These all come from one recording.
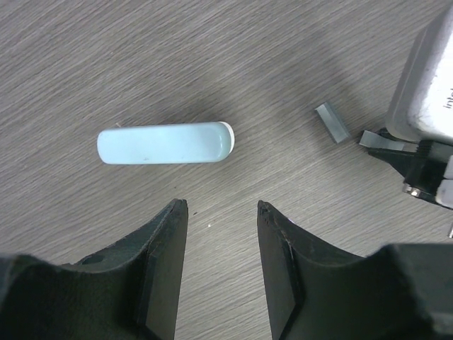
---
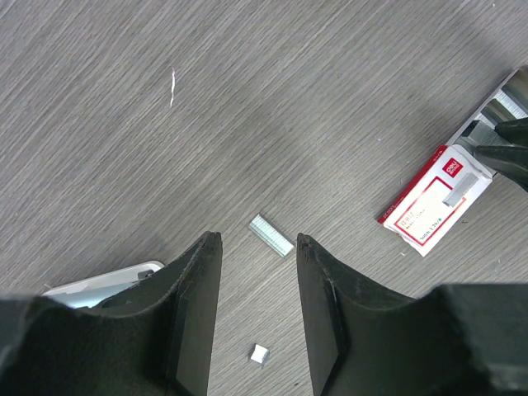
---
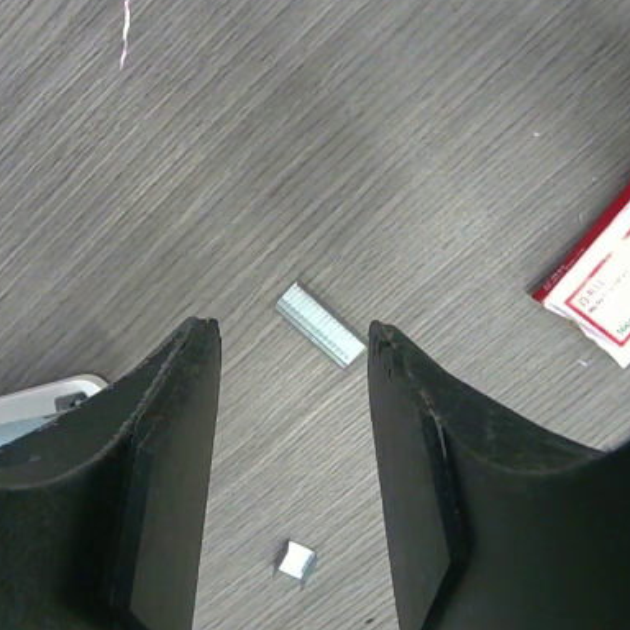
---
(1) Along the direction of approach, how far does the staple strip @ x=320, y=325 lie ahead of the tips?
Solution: Roughly 5.0 cm.
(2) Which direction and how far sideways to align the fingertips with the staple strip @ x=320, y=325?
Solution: 1.0 cm right.
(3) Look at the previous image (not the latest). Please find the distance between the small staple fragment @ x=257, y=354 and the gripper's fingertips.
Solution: Roughly 15.1 cm.
